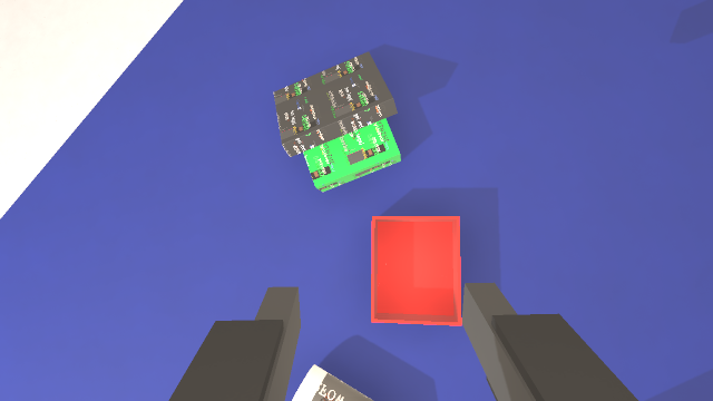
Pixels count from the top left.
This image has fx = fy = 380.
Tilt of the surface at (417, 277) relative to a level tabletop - 0°
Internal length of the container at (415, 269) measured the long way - 9.1 cm
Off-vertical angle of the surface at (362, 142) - 90°
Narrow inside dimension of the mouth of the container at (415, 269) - 7.5 cm
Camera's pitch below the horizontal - 79°
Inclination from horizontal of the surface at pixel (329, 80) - 31°
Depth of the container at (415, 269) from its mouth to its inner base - 3.6 cm
